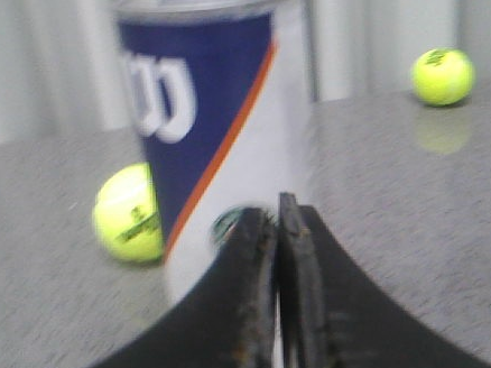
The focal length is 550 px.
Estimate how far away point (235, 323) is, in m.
0.073
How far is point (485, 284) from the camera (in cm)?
35.0
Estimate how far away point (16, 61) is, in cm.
62.4
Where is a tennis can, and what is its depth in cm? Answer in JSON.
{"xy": [215, 42], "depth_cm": 18.0}
